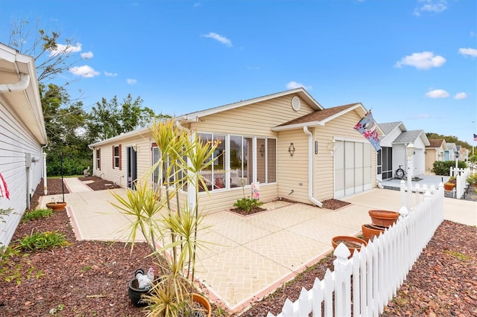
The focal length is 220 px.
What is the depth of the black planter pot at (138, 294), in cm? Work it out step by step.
Edges: (136, 280), (136, 306)
Actual size: about 31.9 cm
Apparent size = 306 - 280 = 26 px
Depth = focal length * actual size / apparent size = 220 * 31.9 / 26 = 269.9 cm
